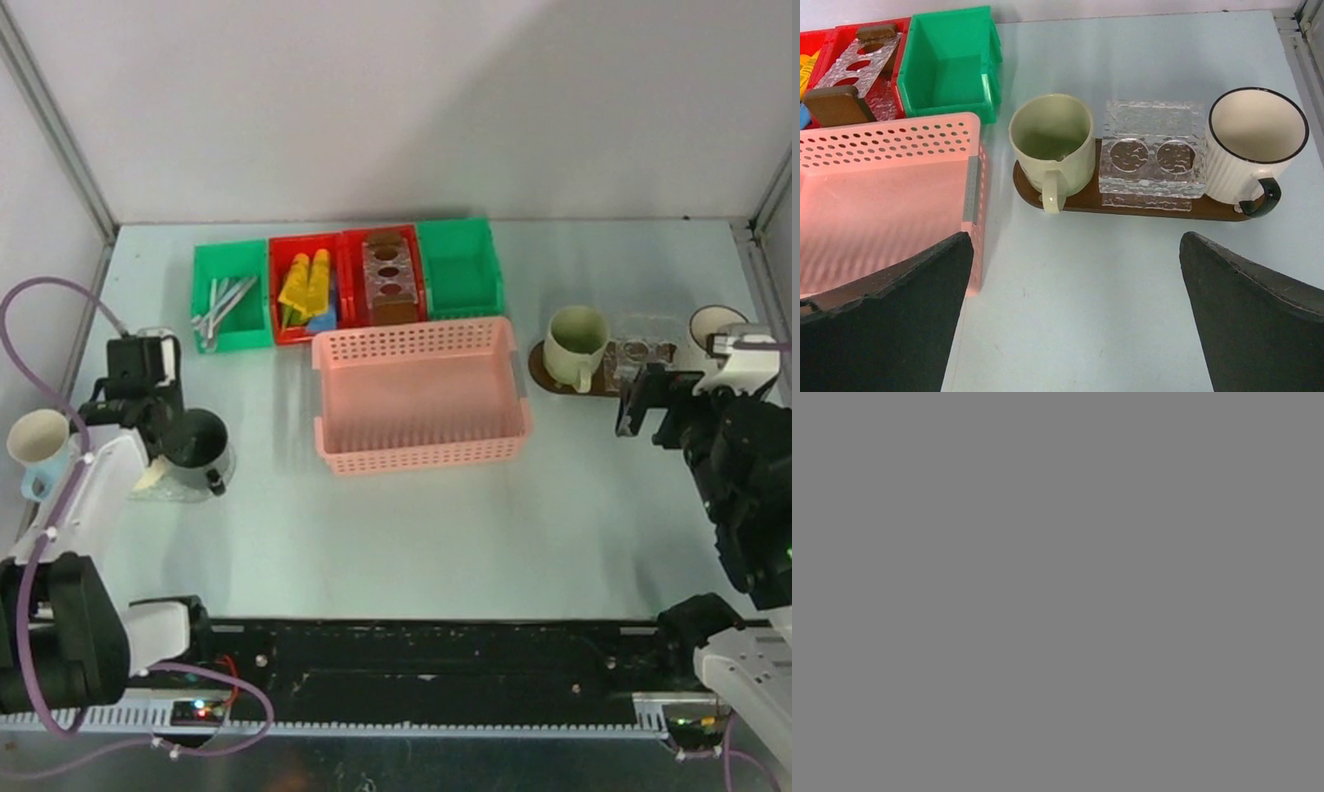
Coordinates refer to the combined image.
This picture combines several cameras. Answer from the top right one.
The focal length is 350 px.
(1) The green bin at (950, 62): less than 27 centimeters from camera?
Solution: No.
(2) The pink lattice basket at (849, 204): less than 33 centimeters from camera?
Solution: No.
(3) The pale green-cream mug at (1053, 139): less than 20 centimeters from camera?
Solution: No.
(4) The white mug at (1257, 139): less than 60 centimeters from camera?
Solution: Yes.
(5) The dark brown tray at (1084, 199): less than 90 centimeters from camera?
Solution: Yes.
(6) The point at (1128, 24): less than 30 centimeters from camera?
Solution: No.
